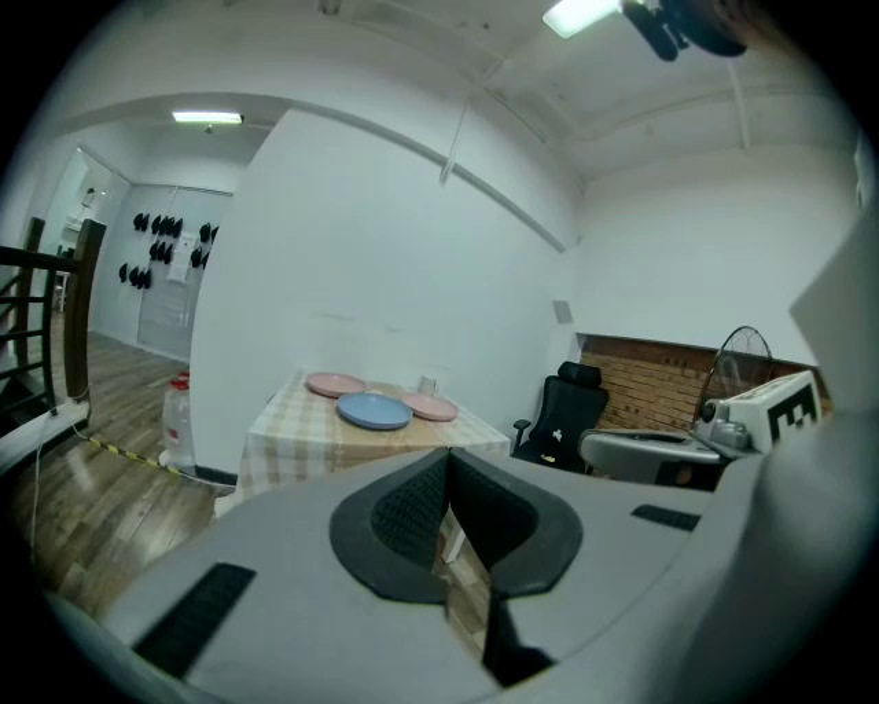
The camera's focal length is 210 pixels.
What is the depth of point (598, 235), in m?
1.519
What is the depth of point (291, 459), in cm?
38.2
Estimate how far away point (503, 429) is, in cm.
157.1
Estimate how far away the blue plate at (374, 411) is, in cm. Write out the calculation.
Actual size ≈ 23.3 cm
Edges: (338, 402), (409, 420)
Size in pixels = √((409 − 338)² + (420 − 402)²) = 73 px
Distance = focal length × actual size / size in pixels = 210 × 23.3 / 73 = 67.0 cm
